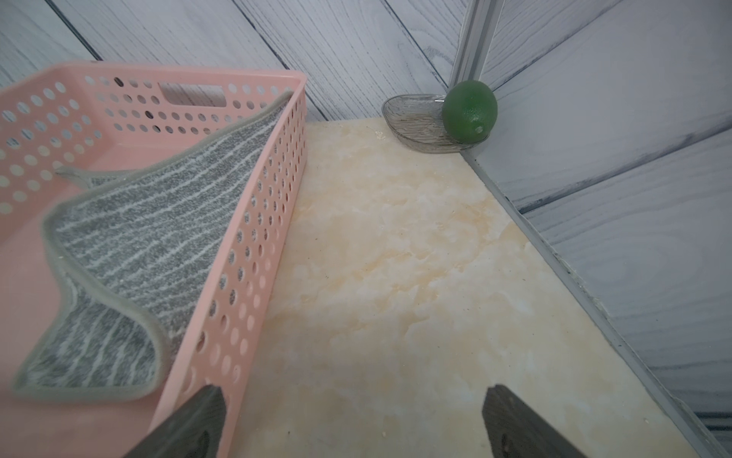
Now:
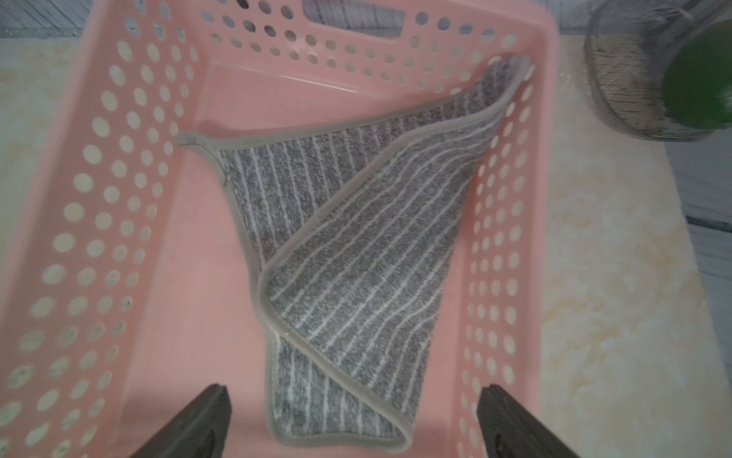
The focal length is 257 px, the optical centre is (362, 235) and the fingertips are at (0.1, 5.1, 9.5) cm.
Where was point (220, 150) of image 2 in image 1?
[92, 178]
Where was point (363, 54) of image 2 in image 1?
[209, 119]
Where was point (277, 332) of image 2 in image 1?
[71, 282]
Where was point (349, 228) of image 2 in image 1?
[162, 195]
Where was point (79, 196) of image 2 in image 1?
out of view
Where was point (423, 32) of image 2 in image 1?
[237, 96]
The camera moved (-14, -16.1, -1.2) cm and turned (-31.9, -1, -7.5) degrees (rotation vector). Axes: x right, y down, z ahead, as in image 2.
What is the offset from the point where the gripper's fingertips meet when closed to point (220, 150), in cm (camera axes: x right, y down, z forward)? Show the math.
Same point in image 1: (92, 178)
Lens distortion: small
Without the rotation = (92, 178) rotated by (31.9, 1, 7.5) degrees = (14, -71)
Parallax in y = -71 - 150 = -221 px
Pixels from centre = -71 - 235 = -306 px
Depth = (focal length · move down - pixels from centre · move ahead) / parallax = (257 · (-16.1) - (-306) · (-1.2)) / (-221) = (-4137.7 - 367.2) / (-221) = -4504.9 / (-221) = 20.4 cm
Right of the camera ≈ -11.3 cm
Down from the camera ≈ -6.3 cm
From the fingertips = (right, down, depth) - fingertips = (-11.3, -6.3, 20.4) - (0.1, 5.1, 9.5) = (-11.4, -11.4, 10.9) cm
Between the fingers? no
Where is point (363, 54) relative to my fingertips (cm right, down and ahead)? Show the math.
Same point in image 1: (209, 119)
Lens distortion: small
Without the rotation = (209, 119) rotated by (31.9, 1, 7.5) degrees = (154, -186)
Parallax in y = -186 - 54 = -240 px
Pixels from centre = -186 - 235 = -421 px
Depth = (focal length · move down - pixels from centre · move ahead) / parallax = (257 · (-16.1) - (-421) · (-1.2)) / (-240) = (-4137.7 - 505.2) / (-240) = -4642.9 / (-240) = 19.3 cm
Right of the camera ≈ 0.1 cm
Down from the camera ≈ -12.7 cm
From the fingertips = (right, down, depth) - fingertips = (0.1, -12.7, 19.3) - (0.1, 5.1, 9.5) = (0.0, -17.8, 9.8) cm
Between the fingers? no
